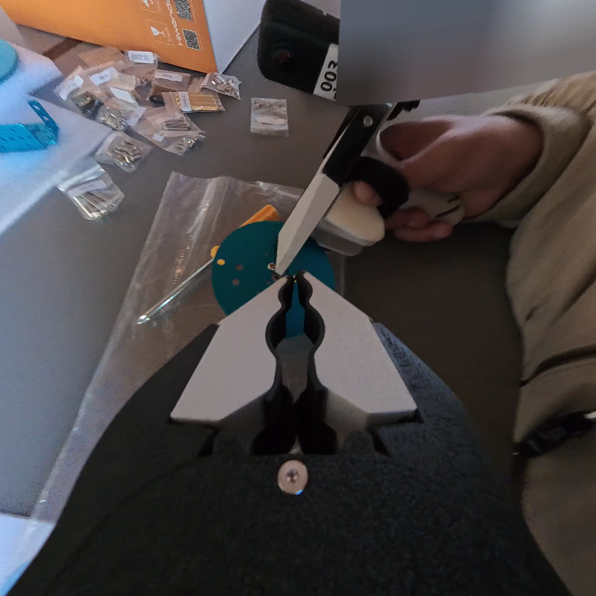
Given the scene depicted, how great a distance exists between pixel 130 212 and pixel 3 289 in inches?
4.30

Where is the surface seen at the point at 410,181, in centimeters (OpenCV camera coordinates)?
(7.2, -7.5, 16.4)

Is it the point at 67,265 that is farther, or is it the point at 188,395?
the point at 67,265

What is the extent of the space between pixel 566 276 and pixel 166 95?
1.333 feet

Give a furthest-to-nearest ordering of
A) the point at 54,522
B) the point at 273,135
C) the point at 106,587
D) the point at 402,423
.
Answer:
1. the point at 273,135
2. the point at 54,522
3. the point at 402,423
4. the point at 106,587

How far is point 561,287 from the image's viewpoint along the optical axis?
0.576 ft

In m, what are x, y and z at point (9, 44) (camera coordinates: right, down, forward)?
(-0.319, -0.281, 0.286)

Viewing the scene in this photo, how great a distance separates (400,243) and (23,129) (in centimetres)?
35.4

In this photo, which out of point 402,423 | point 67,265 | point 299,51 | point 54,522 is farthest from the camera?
point 67,265

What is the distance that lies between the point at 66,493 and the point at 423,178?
295 mm

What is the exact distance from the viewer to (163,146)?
260 millimetres

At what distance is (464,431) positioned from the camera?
61mm

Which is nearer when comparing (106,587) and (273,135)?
(106,587)

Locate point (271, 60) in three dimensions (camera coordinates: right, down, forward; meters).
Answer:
(-0.019, -0.170, 0.184)

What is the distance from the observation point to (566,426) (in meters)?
0.152

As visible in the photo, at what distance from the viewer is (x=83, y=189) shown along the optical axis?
0.233m

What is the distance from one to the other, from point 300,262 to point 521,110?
19.2cm

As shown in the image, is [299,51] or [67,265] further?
[67,265]

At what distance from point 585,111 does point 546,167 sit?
4.9cm

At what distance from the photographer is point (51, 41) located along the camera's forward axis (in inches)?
12.62

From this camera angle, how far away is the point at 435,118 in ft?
0.597

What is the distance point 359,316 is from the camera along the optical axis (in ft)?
0.325

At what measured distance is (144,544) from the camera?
41 mm
